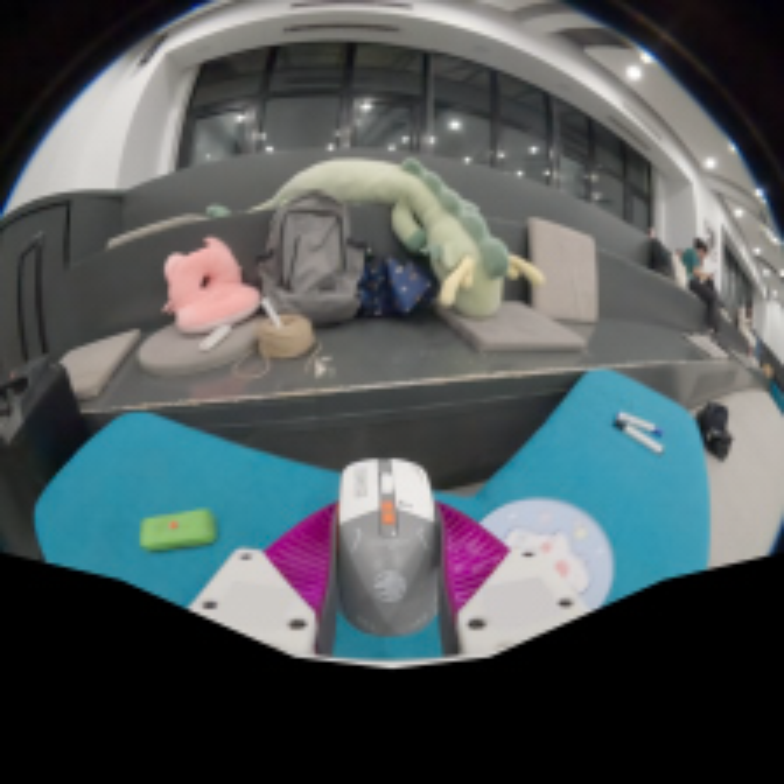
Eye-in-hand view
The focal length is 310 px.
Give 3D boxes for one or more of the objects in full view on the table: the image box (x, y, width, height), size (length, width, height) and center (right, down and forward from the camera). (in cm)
- green rectangular case: [140, 508, 77, 42], [12.2, 4.4, 2.4], [-26.3, 17.2, 27.1] cm

